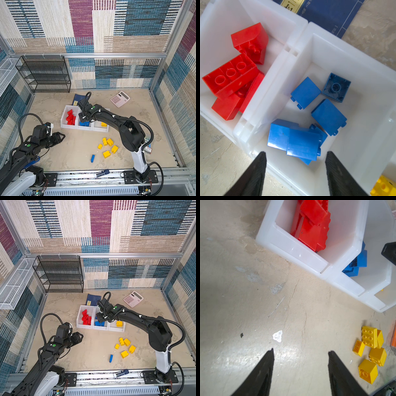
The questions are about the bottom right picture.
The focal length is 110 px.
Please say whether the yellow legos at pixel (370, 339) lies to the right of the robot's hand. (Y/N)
Y
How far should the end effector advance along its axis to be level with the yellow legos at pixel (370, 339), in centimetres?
The yellow legos at pixel (370, 339) is 15.1 centimetres ahead.
